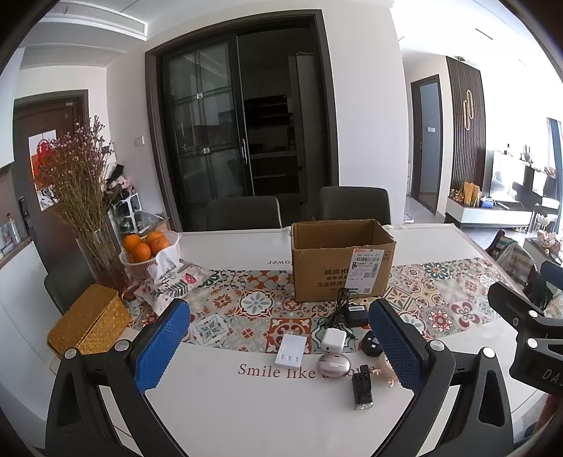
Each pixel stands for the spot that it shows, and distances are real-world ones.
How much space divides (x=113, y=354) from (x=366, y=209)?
108.4cm

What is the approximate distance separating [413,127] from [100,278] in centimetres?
435.2

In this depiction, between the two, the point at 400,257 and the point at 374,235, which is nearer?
the point at 374,235

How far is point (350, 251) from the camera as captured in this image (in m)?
0.448

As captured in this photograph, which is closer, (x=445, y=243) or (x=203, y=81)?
(x=445, y=243)

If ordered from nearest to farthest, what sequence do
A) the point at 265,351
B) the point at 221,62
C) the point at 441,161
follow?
the point at 265,351
the point at 221,62
the point at 441,161

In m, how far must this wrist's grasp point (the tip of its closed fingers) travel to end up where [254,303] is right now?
0.430

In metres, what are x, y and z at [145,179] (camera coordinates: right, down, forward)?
(-1.281, -0.577, 1.742)

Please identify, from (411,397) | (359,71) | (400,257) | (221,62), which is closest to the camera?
(411,397)

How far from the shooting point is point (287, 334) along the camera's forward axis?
1.441ft

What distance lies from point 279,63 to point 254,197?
3.021 m

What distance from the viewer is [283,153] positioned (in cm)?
334.7

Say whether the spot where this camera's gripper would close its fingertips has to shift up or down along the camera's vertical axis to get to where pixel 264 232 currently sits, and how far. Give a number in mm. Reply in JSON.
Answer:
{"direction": "up", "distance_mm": 60}

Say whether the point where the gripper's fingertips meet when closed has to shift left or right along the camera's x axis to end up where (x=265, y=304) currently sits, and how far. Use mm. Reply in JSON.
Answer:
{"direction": "left", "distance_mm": 34}

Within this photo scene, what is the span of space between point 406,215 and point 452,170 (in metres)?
1.090

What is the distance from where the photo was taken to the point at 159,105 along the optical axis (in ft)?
4.801

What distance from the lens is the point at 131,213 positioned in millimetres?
1718

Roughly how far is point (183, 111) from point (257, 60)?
74.39 inches

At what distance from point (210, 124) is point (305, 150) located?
85.3 centimetres

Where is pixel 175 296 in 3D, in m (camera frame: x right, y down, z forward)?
(-0.282, 0.155, 0.526)

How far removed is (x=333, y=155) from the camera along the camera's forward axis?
151.0cm

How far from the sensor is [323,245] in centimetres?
61.4

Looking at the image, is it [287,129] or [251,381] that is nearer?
[251,381]

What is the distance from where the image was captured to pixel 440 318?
0.392 meters

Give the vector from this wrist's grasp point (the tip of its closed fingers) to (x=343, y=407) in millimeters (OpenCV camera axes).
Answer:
(109, 252, 143)

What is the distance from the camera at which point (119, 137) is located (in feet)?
5.072

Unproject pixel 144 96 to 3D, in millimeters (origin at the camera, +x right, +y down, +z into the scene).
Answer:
(-1227, -1298, 1359)
